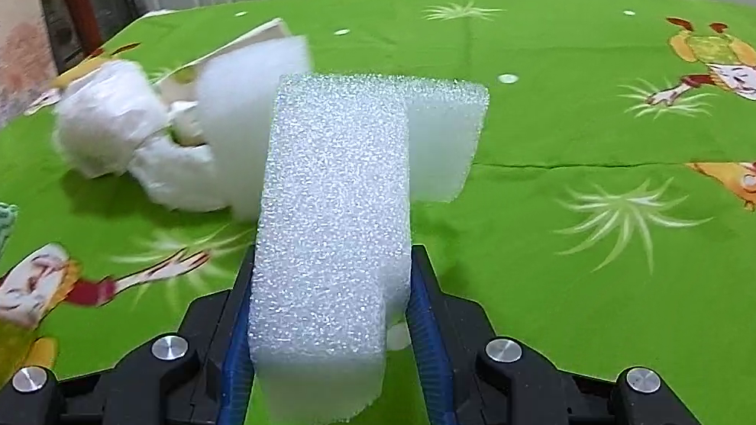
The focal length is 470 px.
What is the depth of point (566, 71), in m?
0.289
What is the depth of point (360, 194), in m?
0.106
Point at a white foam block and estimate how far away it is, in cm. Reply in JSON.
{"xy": [332, 255], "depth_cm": 9.6}
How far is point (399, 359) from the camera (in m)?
0.153
